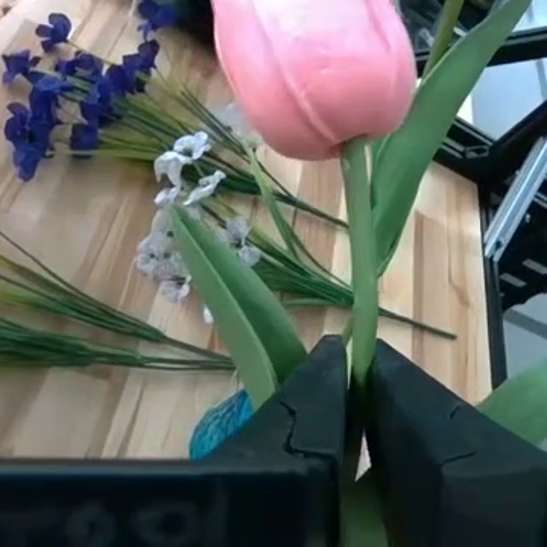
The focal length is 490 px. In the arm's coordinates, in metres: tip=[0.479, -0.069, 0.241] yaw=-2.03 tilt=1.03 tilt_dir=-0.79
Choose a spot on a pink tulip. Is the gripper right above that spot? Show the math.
Pink tulip: at (310, 69)
Going straight down, the gripper lands at: (139, 514)
Error right in the picture ~ -0.033 m, ignoring height (the point only appears right of the landing spot because of the viewpoint)
Error up in the picture ~ 0.033 m
Picture right, in the arm's axes = (cos(yaw), sin(yaw)) = (cos(-2.03), sin(-2.03)) = (-0.443, -0.896)
Picture up, in the arm's axes = (-sin(yaw), cos(yaw)) = (0.896, -0.443)
Move = error right * picture right + error up * picture up = -0.033 * (-0.443, -0.896) + 0.033 * (0.896, -0.443) = (0.044, 0.015) m
Goal = tip + move = (0.479, -0.069) + (0.044, 0.015) = (0.523, -0.054) m
Distance to move = sqrt(0.044**2 + 0.015**2) = 0.046 m
Lined up (within 0.02 m)? 0.046 >= 0.02, so no
